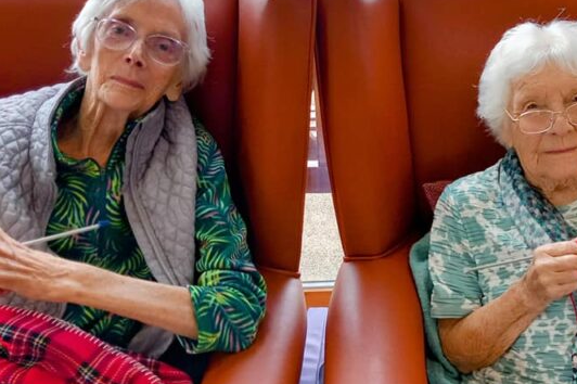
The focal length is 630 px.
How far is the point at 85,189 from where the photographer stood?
1242mm

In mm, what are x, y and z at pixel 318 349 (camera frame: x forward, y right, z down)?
(1492, 72, 378)

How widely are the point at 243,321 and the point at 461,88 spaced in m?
0.72

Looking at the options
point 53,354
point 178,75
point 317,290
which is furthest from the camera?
point 317,290

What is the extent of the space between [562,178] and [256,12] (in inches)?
26.5

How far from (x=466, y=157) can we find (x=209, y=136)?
577 millimetres

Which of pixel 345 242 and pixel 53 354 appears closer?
pixel 53 354

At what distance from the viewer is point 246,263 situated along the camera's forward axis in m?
1.18

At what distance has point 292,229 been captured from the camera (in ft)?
4.33

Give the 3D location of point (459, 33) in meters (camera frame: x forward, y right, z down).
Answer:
(1.39, 0.37, -0.35)

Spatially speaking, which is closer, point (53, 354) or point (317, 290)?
point (53, 354)

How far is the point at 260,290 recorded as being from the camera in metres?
1.17

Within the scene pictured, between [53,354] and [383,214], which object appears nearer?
[53,354]

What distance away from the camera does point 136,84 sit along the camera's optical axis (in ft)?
4.05

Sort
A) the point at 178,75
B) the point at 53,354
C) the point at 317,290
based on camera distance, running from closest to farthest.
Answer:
the point at 53,354 < the point at 178,75 < the point at 317,290

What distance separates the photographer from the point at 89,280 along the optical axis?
1058mm

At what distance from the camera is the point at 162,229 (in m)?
1.19

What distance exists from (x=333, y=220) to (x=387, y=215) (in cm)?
116

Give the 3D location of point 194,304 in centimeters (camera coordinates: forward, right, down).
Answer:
(107, -16, 19)

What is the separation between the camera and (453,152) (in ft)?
4.66

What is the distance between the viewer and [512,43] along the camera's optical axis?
121 centimetres

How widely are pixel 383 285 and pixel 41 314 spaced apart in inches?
25.3

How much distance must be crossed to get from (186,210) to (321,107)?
1.23ft
